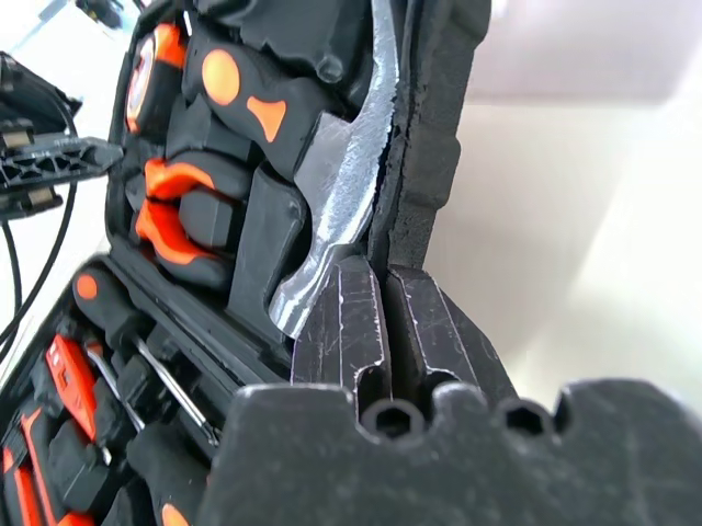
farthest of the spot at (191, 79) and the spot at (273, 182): spot at (191, 79)
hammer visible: yes
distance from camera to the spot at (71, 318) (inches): 10.2
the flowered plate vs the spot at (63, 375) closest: not in the image
